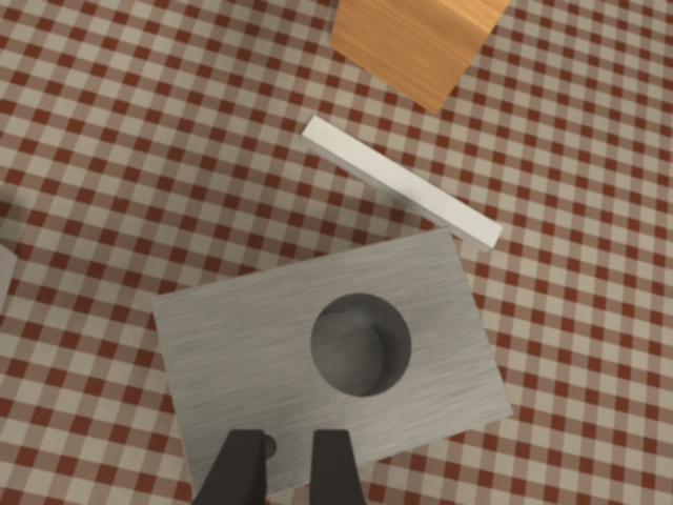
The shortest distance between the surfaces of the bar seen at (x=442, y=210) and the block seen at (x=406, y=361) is 2.2 centimetres.
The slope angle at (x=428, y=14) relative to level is 90°.
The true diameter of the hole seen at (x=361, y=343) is 3.0 centimetres.
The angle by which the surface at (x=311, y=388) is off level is 0°.
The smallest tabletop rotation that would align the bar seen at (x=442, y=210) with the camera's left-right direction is 29°.
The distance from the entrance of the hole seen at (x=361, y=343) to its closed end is 3.4 centimetres.
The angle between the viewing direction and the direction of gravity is 19°.
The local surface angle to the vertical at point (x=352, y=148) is 90°.
